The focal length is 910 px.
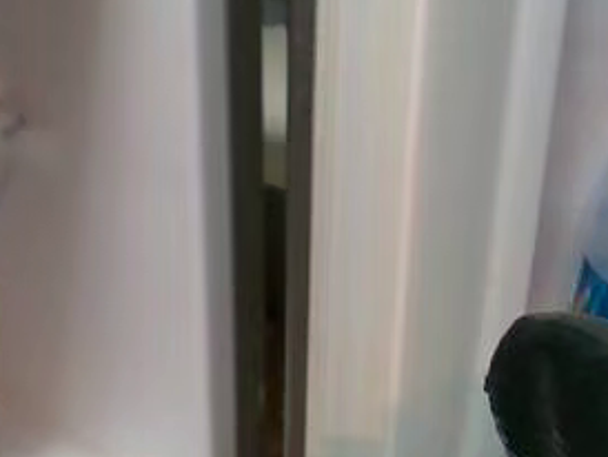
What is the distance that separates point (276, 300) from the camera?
1.126 feet

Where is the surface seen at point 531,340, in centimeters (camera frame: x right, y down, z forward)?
(2.3, 1.2, 10.0)

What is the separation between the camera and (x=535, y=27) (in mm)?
233

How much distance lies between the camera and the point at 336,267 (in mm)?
310

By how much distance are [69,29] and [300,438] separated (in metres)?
0.18

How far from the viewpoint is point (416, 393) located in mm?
294

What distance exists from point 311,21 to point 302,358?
12.3 centimetres

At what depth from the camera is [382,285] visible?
0.966 ft

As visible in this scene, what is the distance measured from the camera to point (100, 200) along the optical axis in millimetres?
373

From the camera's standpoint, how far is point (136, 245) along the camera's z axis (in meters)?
0.37

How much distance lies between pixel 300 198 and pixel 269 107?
0.03 meters

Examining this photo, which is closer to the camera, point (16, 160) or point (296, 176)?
point (296, 176)

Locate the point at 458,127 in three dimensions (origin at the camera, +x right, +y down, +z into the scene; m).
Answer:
(0.040, -0.027, 0.254)

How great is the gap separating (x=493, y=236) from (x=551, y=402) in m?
0.16

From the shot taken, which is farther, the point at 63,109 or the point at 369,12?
the point at 63,109

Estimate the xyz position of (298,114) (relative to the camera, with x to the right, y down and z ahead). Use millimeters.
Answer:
(-3, -37, 303)

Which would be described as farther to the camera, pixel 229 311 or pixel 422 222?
pixel 229 311

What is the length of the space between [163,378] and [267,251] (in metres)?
0.08

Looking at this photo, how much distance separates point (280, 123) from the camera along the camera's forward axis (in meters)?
0.31

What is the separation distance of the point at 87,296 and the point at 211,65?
0.449ft

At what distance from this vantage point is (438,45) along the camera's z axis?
25.2 cm
